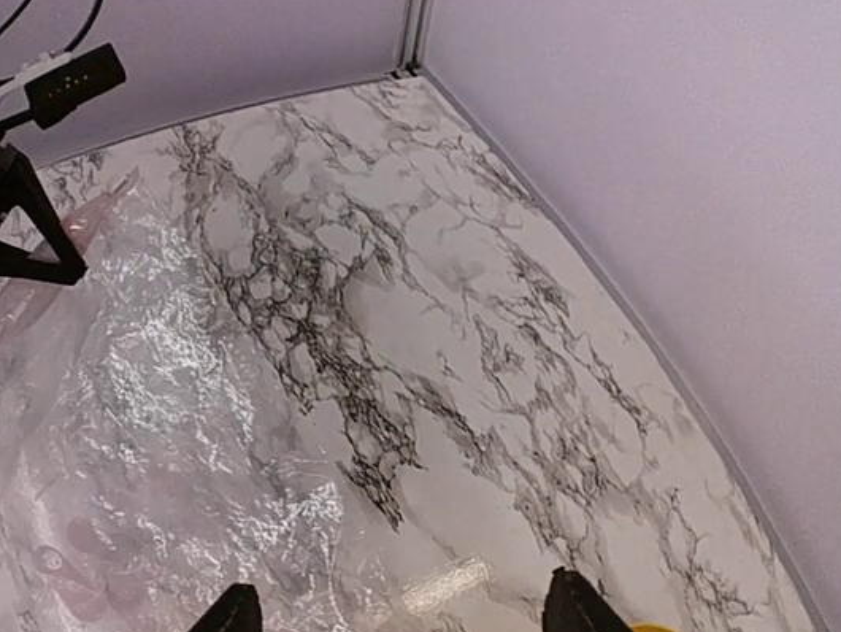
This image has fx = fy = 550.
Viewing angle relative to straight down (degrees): 35
